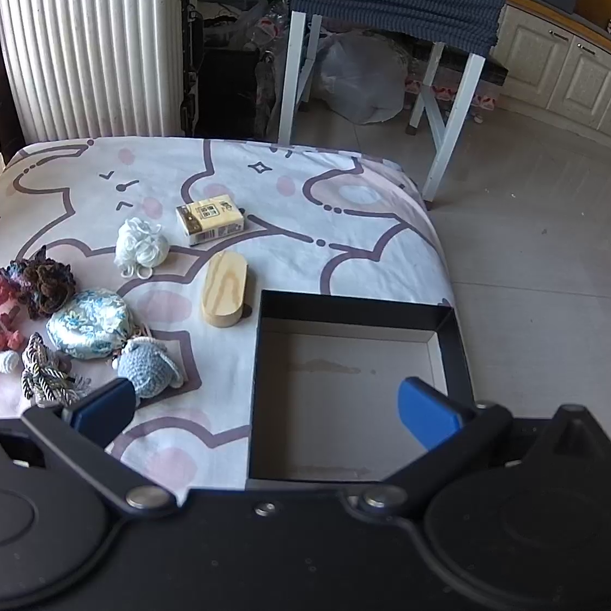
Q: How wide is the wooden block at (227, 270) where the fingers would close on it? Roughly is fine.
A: I'd estimate 5cm.
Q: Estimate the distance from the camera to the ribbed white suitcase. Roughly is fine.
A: Estimated at 53cm.
